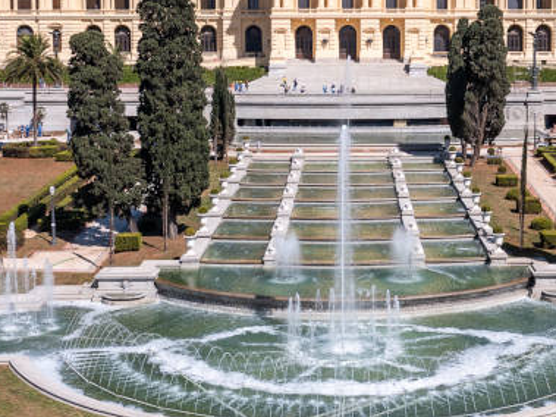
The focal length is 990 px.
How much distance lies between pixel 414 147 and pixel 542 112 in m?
13.5

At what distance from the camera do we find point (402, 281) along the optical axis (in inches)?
1359

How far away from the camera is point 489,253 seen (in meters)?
37.0

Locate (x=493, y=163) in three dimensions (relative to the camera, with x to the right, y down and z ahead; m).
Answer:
(11.75, -2.42, 53.17)

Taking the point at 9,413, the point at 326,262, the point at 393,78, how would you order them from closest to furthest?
the point at 9,413 < the point at 326,262 < the point at 393,78

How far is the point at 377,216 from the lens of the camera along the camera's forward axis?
43.7 m

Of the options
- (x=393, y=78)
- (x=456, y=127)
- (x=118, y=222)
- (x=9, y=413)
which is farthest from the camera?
(x=393, y=78)

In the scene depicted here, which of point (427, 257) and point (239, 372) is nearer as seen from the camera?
point (239, 372)

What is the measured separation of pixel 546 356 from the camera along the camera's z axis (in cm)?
2730

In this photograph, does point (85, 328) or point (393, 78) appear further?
point (393, 78)

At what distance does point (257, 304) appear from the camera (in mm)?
31785

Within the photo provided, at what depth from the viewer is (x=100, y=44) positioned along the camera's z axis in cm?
3987

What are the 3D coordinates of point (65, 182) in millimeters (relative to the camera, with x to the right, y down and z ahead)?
(-10549, -1331, 50198)

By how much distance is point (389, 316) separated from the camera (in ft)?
102

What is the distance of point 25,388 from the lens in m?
25.8

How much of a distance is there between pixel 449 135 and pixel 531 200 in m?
13.6

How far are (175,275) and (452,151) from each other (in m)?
25.1

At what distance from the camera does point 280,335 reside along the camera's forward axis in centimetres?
2958

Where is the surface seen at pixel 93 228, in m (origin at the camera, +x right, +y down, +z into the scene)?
(-7.82, 0.80, 42.99)

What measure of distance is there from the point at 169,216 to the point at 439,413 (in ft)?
63.0

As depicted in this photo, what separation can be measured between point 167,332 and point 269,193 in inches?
743

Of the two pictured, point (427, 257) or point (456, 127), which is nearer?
point (427, 257)

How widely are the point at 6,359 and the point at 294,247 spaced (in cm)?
1373
